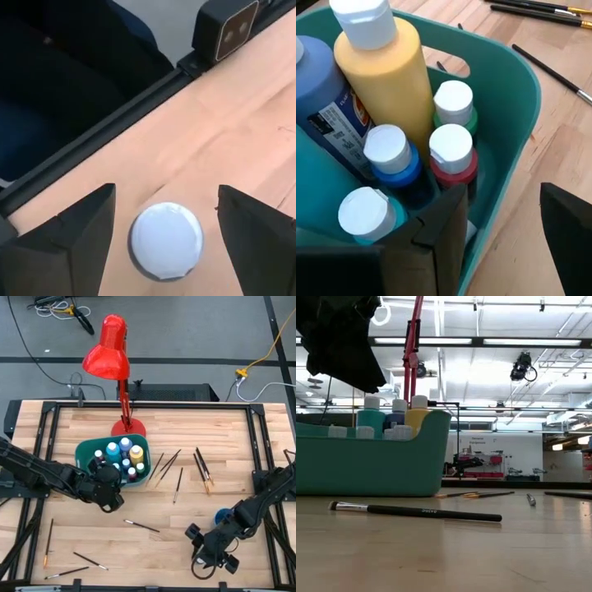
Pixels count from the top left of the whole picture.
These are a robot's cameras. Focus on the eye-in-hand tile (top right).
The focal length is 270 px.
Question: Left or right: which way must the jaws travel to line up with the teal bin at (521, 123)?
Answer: Right, I think.

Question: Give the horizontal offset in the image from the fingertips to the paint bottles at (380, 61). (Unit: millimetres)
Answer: I'd say 65 mm left.

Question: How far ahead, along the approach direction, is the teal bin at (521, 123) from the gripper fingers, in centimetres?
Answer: Still 8.6 cm.

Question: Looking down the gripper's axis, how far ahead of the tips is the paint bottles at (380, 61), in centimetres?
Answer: Still 5.5 cm.

